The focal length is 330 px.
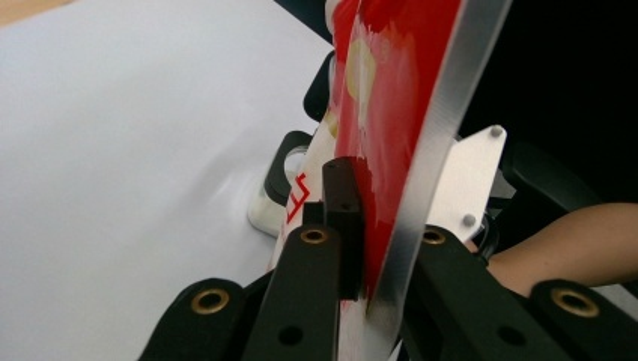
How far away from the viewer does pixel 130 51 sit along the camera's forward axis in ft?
1.188

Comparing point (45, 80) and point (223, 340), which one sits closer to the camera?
point (223, 340)

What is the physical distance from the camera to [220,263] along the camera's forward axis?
298mm

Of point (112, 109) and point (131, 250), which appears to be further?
point (112, 109)

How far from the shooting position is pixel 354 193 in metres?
0.092

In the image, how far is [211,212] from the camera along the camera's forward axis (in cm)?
31.6

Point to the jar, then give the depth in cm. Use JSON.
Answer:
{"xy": [282, 181], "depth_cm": 26.8}

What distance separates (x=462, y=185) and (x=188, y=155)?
26.9cm

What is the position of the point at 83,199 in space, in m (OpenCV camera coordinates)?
(-0.201, 0.016, 0.276)

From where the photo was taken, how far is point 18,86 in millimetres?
297

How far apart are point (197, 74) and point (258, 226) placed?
202 millimetres

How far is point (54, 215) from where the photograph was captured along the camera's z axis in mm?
262

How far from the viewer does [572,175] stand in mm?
434

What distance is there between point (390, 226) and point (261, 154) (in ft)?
1.034

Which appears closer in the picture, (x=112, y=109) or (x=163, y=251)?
(x=163, y=251)

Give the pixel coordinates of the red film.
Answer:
(384, 91)

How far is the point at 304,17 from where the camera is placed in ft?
1.772

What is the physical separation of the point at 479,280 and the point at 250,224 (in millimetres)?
284

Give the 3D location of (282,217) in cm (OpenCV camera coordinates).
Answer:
(-3.4, 3.3, 29.6)
